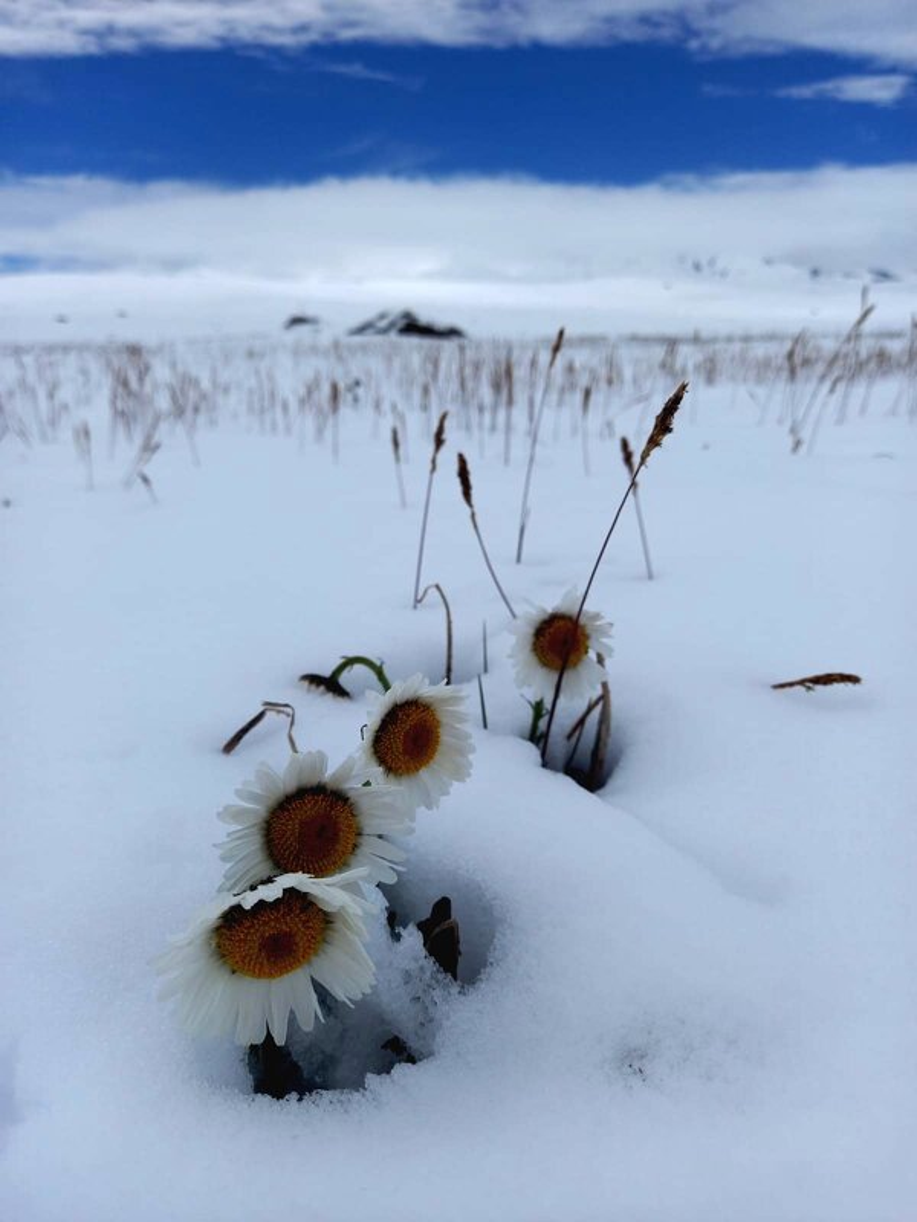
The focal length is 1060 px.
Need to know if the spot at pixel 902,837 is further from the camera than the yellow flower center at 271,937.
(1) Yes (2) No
1
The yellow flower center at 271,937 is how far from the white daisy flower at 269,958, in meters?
0.005 meters
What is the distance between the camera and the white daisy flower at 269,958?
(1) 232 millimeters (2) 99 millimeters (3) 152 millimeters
1
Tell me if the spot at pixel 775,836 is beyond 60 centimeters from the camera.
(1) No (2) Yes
1
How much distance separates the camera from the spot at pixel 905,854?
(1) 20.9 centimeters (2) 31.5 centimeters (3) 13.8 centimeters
2
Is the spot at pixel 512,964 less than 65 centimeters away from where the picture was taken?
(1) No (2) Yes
2
